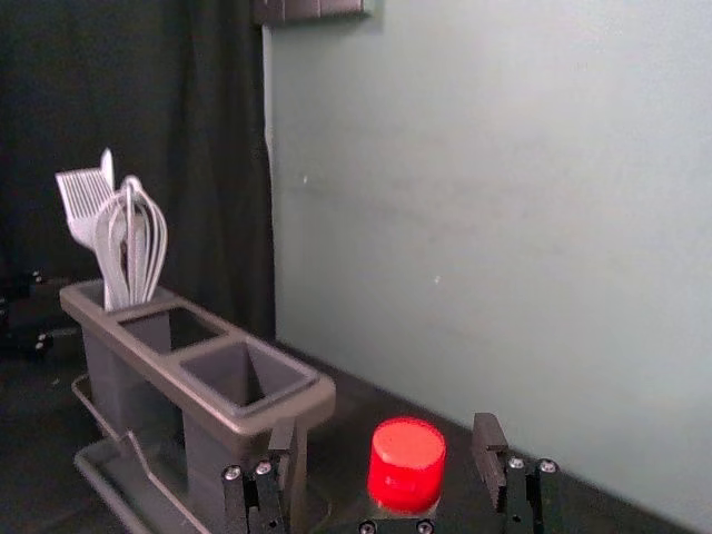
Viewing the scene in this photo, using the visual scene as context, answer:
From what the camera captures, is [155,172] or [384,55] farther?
[155,172]

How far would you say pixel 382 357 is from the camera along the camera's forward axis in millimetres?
906

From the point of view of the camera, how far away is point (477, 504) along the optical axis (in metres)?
0.36

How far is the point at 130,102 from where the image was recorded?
79.2 cm

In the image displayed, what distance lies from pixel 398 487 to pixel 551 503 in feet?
0.20

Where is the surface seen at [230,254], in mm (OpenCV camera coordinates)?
(-279, -31, 982)

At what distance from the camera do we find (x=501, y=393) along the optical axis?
762mm

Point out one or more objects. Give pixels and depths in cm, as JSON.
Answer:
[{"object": "red cap", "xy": [407, 464], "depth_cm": 16.0}]

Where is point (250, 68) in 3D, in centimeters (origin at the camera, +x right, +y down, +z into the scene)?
(-21.1, -40.3, 87.9)

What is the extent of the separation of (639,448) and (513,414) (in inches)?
7.31

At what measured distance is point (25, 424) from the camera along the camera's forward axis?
16.31 inches

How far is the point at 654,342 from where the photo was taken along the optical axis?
0.60 m

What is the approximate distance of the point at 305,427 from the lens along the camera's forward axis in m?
0.21

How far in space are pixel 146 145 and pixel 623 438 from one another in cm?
95.8

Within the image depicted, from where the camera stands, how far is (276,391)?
0.824ft

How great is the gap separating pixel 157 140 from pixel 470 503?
801 mm

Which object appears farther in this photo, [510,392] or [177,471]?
[510,392]

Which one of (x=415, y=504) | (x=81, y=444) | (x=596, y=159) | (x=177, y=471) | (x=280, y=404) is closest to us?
(x=415, y=504)
